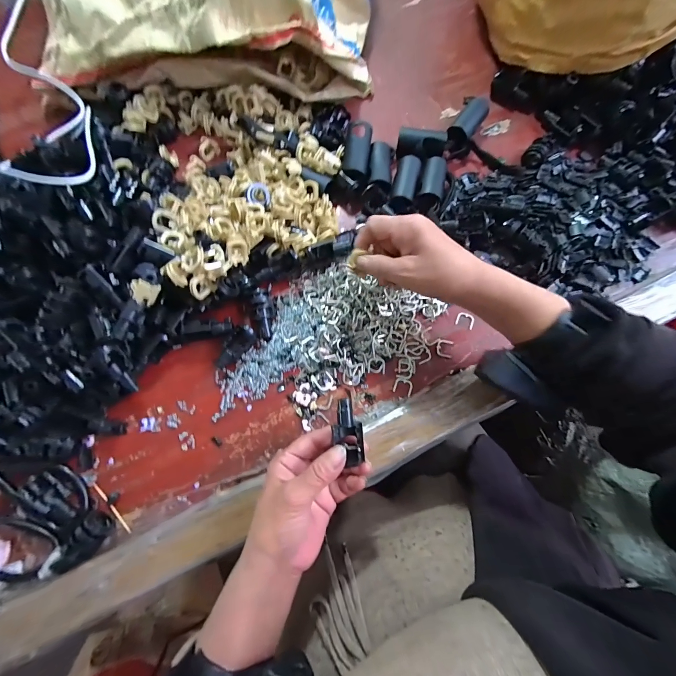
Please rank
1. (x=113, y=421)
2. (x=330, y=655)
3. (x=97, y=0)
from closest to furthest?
(x=330, y=655), (x=113, y=421), (x=97, y=0)

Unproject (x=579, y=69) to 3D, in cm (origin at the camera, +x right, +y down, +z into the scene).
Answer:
(29.6, -32.9, 38.5)

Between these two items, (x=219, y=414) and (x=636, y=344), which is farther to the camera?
(x=219, y=414)

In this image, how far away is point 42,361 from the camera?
0.30 m

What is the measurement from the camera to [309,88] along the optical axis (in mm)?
414

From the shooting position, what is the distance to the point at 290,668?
21.1 cm

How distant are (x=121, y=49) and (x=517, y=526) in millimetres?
685

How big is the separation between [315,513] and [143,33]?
55.1 cm

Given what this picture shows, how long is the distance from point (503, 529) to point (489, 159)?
42.2cm

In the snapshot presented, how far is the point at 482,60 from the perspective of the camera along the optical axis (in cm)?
46.9

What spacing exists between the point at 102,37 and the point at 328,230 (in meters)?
0.36

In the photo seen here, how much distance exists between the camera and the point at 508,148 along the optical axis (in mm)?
418

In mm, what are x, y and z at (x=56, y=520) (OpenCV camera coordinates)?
(-260, 168, 290)

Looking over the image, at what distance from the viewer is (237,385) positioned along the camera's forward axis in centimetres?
33.3

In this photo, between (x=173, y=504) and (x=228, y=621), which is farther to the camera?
(x=173, y=504)

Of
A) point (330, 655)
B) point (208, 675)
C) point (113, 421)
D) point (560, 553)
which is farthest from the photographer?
point (113, 421)

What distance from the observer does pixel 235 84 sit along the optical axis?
415 millimetres

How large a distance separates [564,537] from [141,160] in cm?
64.9

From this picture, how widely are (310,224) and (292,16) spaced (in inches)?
9.15

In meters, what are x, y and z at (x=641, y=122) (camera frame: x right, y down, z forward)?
(0.370, -0.262, 0.382)

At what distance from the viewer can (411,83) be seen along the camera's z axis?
471 mm

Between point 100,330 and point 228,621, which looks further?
point 100,330

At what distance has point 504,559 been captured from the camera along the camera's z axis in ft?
0.86
